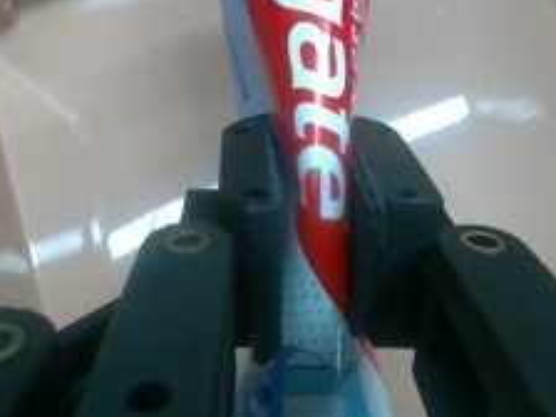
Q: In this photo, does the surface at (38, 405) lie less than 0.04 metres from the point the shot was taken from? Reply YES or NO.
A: NO.
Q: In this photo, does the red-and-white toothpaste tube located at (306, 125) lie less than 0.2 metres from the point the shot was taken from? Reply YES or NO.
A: YES.
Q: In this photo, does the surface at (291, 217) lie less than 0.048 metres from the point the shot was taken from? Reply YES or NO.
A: NO.
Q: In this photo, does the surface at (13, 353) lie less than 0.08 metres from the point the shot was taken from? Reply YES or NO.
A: YES.
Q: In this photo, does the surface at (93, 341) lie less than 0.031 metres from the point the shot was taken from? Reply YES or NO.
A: NO.
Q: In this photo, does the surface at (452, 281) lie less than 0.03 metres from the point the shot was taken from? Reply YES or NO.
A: NO.
